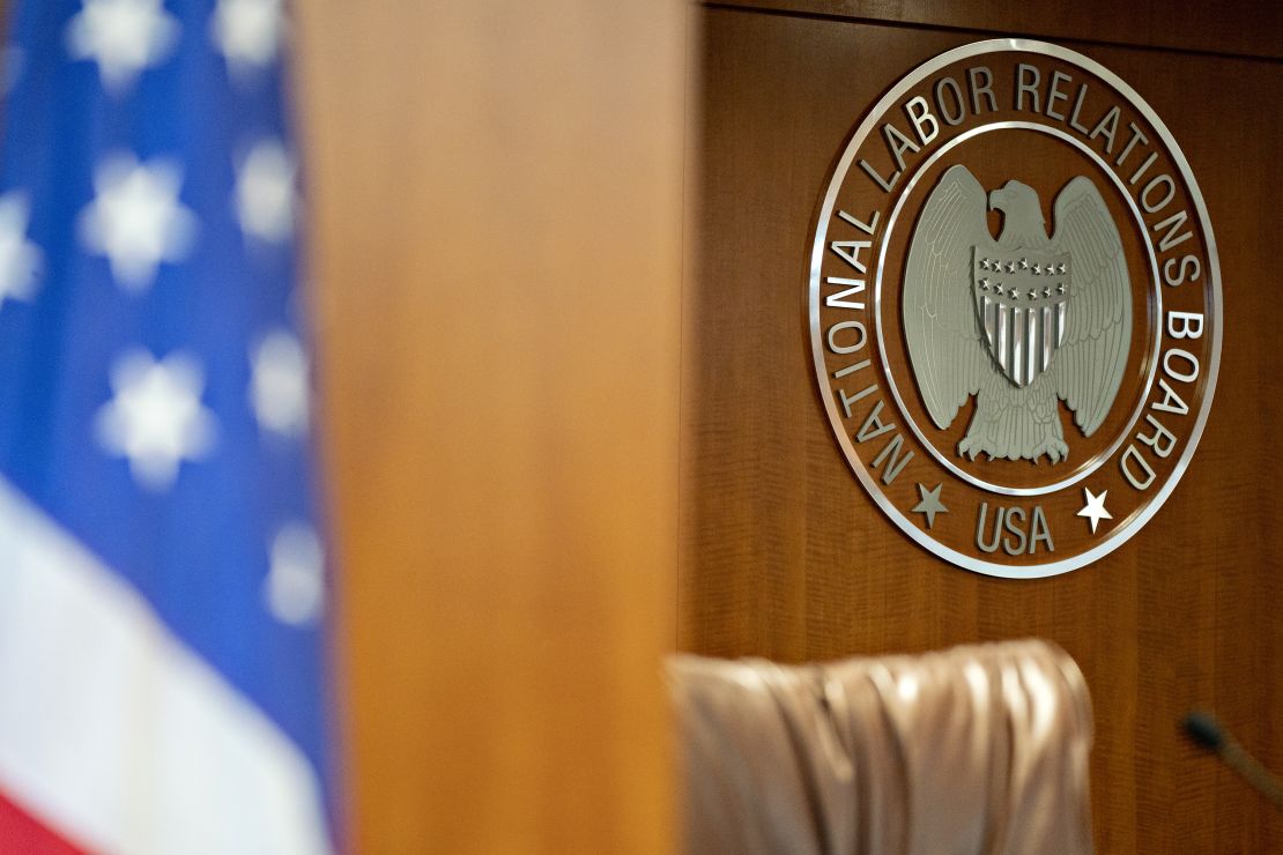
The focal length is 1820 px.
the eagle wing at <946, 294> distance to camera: 9 feet
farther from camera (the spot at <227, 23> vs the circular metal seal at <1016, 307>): The circular metal seal at <1016, 307>
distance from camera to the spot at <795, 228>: 9 feet
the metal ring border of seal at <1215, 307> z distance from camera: 9 feet
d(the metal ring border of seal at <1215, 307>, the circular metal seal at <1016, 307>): 1 foot
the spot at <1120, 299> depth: 9 feet
